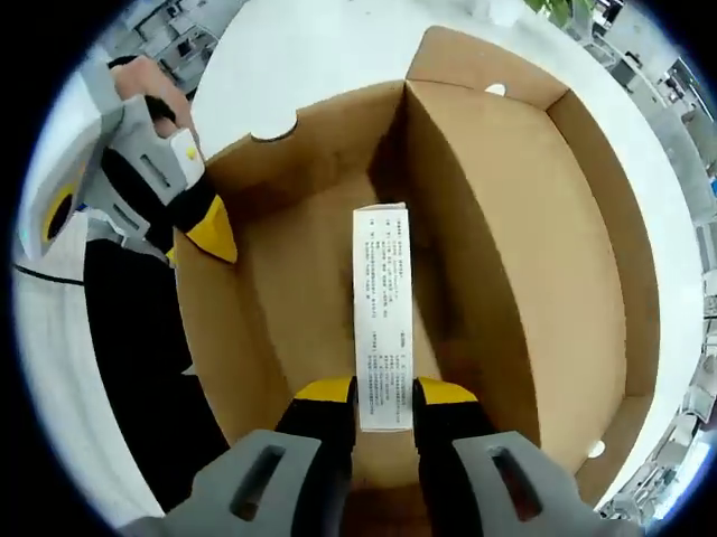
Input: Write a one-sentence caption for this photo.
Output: A gripper with yellow-tipped fingers holds a slim white printed carton over an open cardboard box.
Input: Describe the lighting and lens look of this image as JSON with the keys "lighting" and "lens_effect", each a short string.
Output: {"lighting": "bright, with the white surfaces washed out", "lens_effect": "wide fisheye view with dark corners"}
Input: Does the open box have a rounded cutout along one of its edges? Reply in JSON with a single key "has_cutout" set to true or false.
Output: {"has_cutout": true}
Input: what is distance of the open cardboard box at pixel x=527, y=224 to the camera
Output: 0.093 metres
